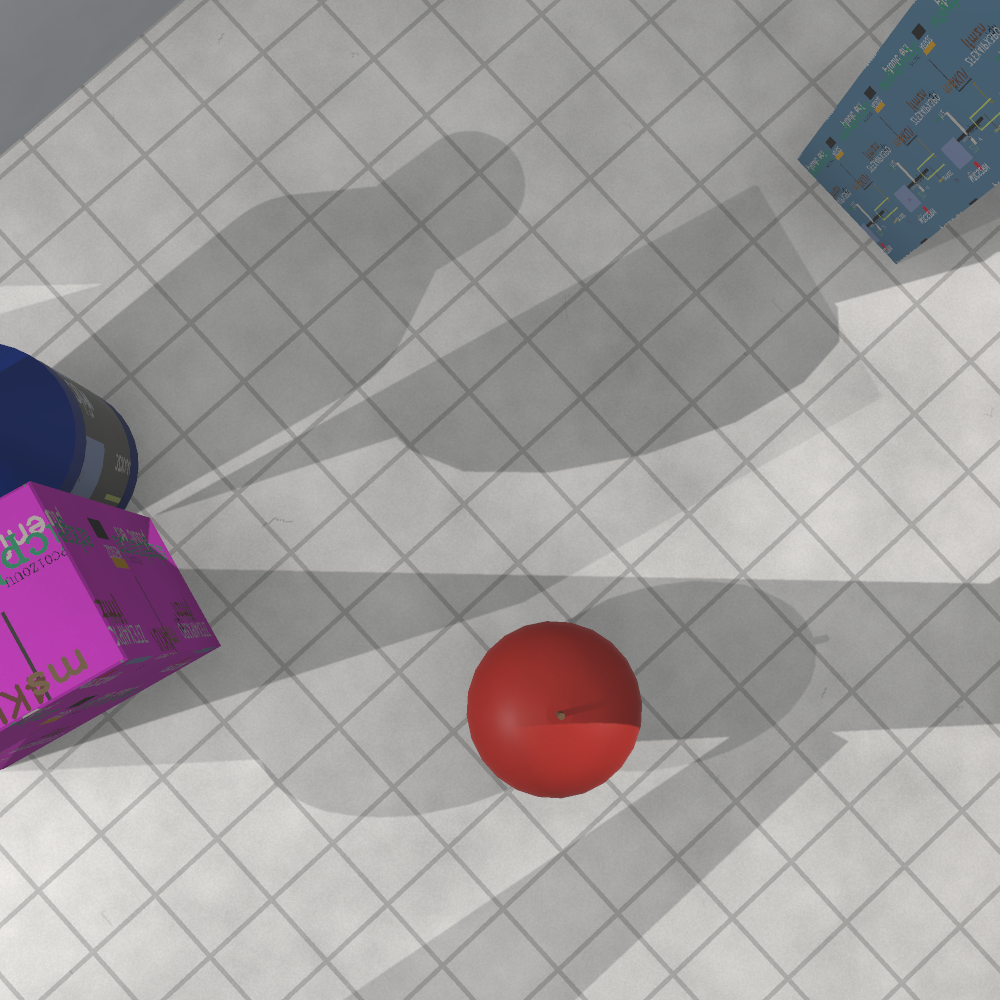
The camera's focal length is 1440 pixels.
1. What is the distance between the camera and pixel (233, 741)? In cm, please.
58.7
2. which is deeper pixel (527, 399) or pixel (165, 606)
pixel (527, 399)
3. Say which is more distant from the camera: pixel (986, 201) or pixel (982, 1).
pixel (986, 201)
4. What's the as-the-crow-flies distance from pixel (986, 201) to pixel (982, 1)? In cm, please.
20.0
5. What's the depth to pixel (343, 139)? In cm, please.
60.7
6. How far off is pixel (607, 674) from whoever took this picture? In cm, please.
53.8
